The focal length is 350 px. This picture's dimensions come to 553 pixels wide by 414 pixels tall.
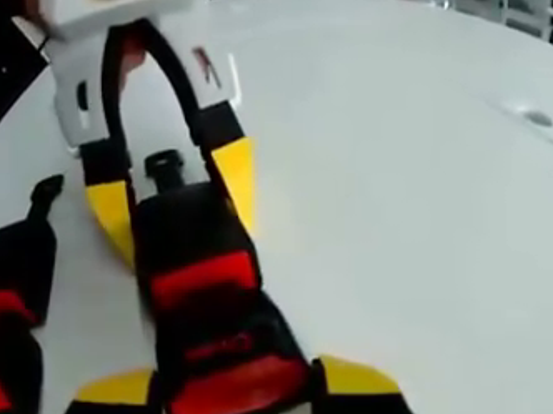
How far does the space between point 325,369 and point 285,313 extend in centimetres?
5.0

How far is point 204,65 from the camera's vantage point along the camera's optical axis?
0.520 feet

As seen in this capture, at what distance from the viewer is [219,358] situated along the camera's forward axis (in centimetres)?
10.2

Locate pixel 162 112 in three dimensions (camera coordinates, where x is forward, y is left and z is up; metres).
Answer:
(0.336, 0.114, 0.098)

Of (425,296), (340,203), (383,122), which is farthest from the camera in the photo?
(383,122)

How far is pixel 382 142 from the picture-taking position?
0.257 metres

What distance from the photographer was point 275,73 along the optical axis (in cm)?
39.6

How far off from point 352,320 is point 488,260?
85 millimetres

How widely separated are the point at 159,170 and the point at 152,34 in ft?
0.356

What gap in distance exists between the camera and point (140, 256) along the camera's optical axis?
5.77 inches

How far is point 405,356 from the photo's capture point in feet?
0.419

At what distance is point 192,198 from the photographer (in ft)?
0.572

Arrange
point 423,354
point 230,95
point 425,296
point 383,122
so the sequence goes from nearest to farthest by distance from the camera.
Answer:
point 423,354 → point 425,296 → point 230,95 → point 383,122

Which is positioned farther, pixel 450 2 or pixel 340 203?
pixel 450 2

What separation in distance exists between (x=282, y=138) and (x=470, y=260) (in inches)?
6.49

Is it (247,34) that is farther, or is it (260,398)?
(247,34)

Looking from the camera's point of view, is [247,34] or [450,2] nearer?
[247,34]

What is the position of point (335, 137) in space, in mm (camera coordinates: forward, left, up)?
(267, -47, 54)

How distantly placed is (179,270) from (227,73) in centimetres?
9.8

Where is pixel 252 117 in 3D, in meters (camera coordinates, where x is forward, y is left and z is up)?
(0.305, 0.020, 0.080)

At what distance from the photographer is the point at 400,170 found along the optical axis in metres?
0.228

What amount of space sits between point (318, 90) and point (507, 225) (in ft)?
0.756

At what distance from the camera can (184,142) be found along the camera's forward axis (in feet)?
0.920
